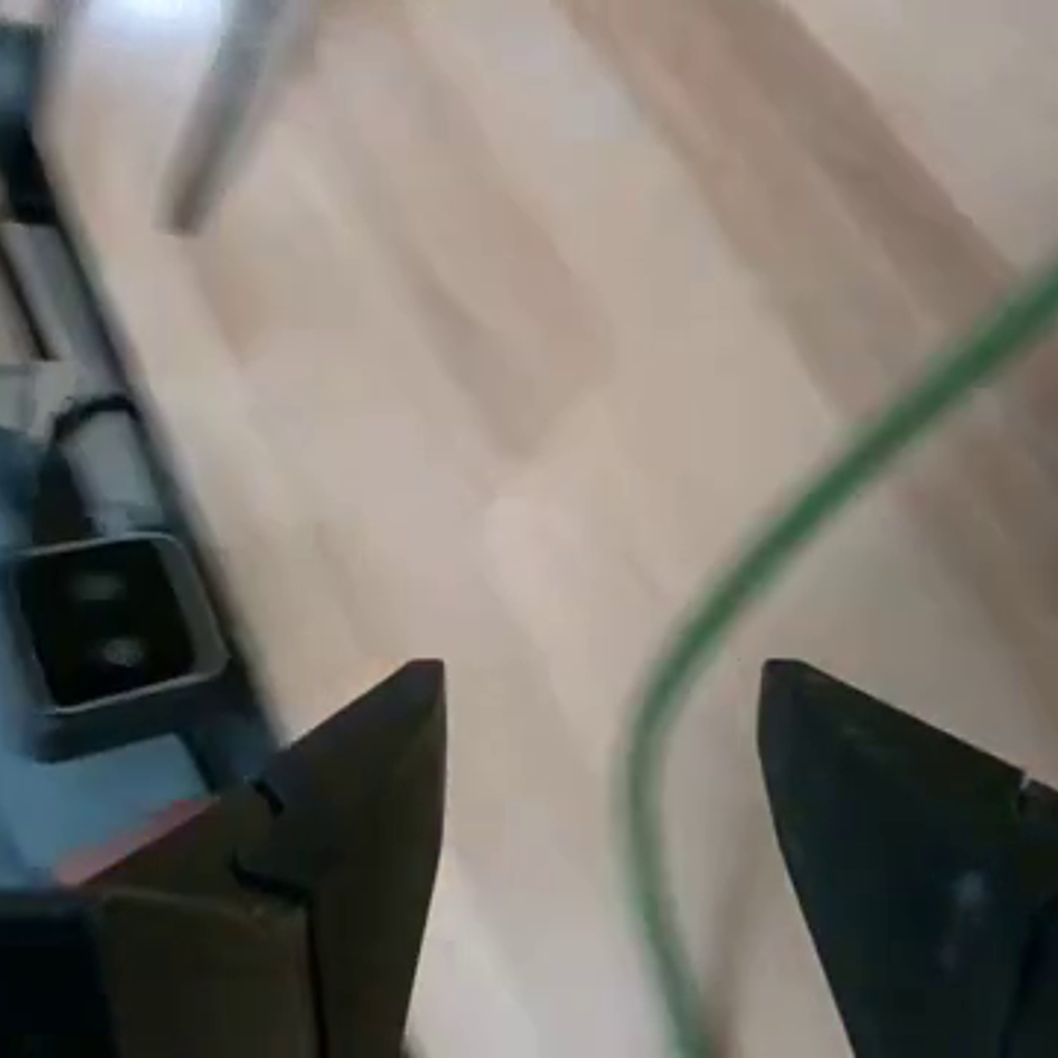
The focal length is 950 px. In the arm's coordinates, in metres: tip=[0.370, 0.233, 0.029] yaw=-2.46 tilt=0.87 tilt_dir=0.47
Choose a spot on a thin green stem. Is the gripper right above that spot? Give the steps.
Thin green stem: at (718, 606)
Going straight down, the gripper lands at: (760, 638)
Error right in the picture: about -0.007 m
Error up in the picture: about 0.003 m
Picture right, in the arm's axes = (cos(yaw), sin(yaw)) = (cos(-2.46), sin(-2.46)) = (-0.777, -0.630)
Picture up, in the arm's axes = (-sin(yaw), cos(yaw)) = (0.630, -0.777)
Move = error right * picture right + error up * picture up = -0.007 * (-0.777, -0.630) + 0.003 * (0.630, -0.777) = (0.007, 0.002) m
Goal = tip + move = (0.370, 0.233) + (0.007, 0.002) = (0.377, 0.235) m
Distance to move = sqrt(0.007^2 + 0.002^2) = 0.007 m
Lined up (within 0.02 m)? 0.007 < 0.02, so yes
